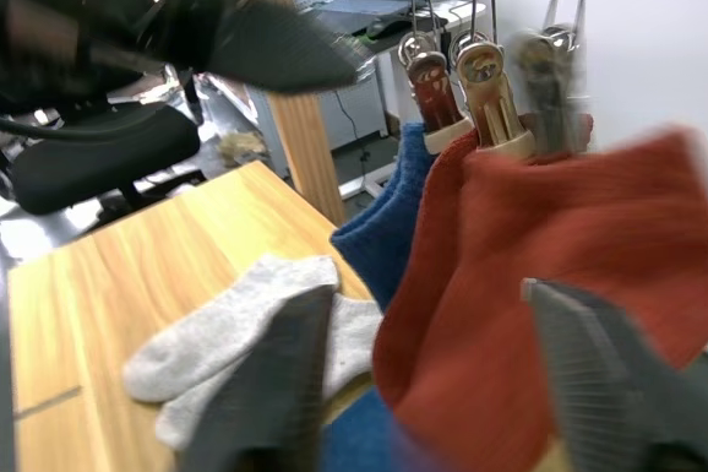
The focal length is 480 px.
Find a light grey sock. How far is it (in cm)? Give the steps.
Location: (203, 342)
Endpoints: (132, 395), (320, 256)
Size in the image = sqrt((320 - 132)^2 + (395 - 256)^2) = 234 px
Actual size ≈ 20.8 cm
Depth = focal length * actual size / size in the image = 480 * 20.8 / 234 = 42.7 cm
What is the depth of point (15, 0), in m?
0.149
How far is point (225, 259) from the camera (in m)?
0.539
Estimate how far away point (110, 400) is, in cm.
40.4
